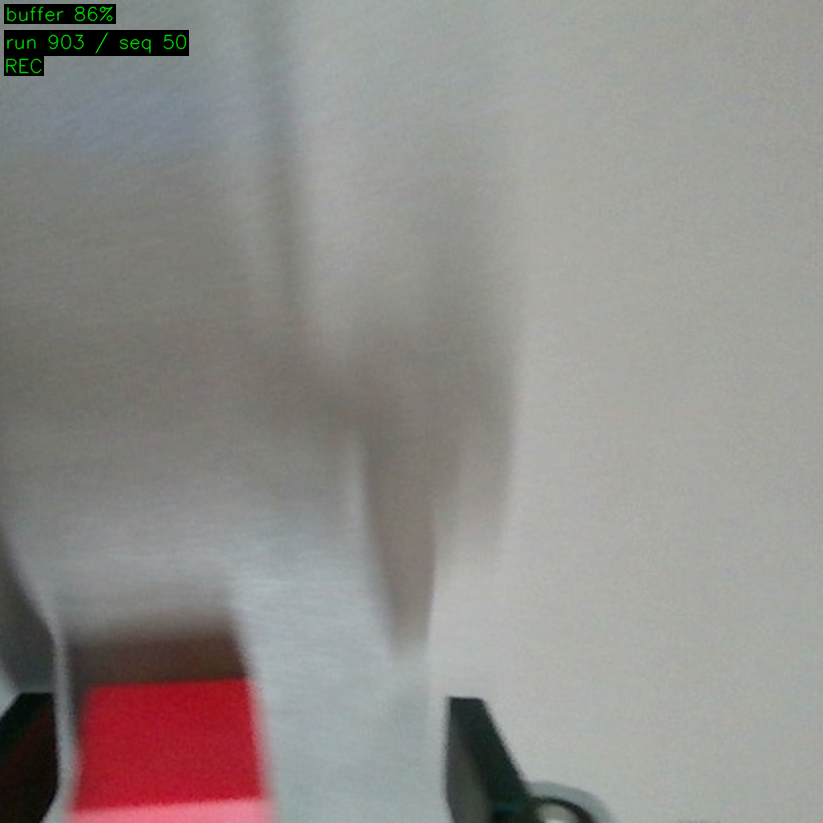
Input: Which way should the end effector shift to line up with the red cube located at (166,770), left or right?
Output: left
